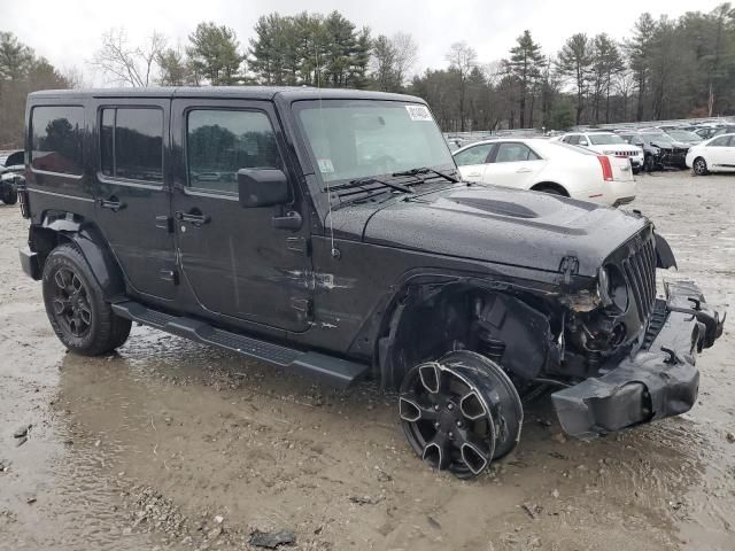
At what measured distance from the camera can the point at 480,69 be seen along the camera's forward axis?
227ft

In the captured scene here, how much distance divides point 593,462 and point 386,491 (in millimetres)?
1187

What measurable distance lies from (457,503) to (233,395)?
195 cm

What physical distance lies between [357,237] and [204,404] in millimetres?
1794

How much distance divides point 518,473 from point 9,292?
6.51m

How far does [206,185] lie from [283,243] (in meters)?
0.76

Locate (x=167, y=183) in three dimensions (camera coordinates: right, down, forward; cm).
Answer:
(-135, -62, 425)

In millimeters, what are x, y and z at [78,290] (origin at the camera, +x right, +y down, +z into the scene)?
(-2299, 123, 5035)

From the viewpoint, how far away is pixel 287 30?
2214 cm

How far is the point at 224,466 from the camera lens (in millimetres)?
3572

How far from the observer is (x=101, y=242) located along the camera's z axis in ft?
16.0

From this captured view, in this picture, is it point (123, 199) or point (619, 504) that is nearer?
point (619, 504)

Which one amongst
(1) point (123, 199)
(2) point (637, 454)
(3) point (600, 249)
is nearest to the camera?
(3) point (600, 249)

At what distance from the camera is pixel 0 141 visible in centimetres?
4128

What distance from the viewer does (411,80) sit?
197 feet

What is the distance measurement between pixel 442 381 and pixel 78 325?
3.31 m

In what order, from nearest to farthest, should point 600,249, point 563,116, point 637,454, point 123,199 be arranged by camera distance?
point 600,249
point 637,454
point 123,199
point 563,116

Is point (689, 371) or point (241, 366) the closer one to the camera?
point (689, 371)

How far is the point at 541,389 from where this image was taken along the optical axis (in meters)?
3.71

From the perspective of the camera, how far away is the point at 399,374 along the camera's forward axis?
11.6ft

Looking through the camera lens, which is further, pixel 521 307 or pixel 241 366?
pixel 241 366

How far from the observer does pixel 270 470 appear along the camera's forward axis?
353 centimetres

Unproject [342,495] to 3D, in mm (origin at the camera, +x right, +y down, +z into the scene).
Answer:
(-128, 1141, 3283)
